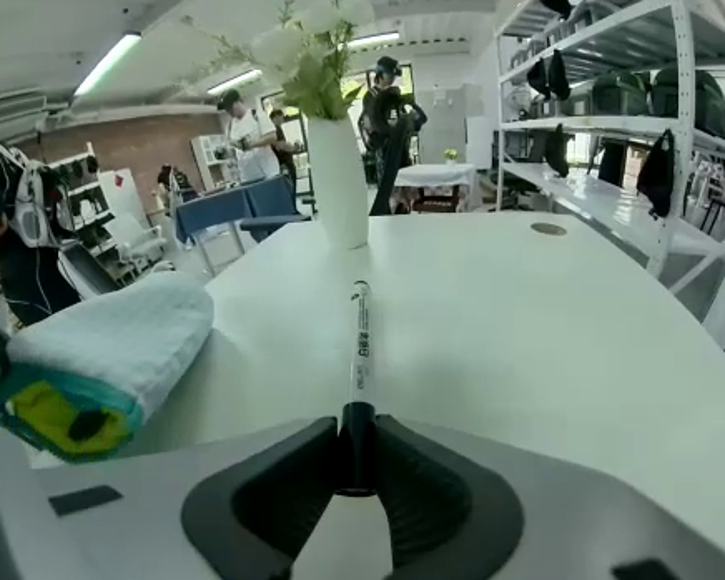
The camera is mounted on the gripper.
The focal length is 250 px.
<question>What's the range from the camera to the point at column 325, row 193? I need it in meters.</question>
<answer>0.33</answer>
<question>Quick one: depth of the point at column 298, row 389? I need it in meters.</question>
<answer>0.17</answer>
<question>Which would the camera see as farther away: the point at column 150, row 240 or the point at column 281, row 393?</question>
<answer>point at column 150, row 240</answer>
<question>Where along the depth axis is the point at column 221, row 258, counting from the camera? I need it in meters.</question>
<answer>2.76</answer>
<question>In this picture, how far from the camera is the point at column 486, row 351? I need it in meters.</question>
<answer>0.17</answer>
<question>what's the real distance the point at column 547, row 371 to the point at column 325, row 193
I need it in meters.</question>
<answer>0.32</answer>
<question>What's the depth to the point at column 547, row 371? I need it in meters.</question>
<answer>0.15</answer>
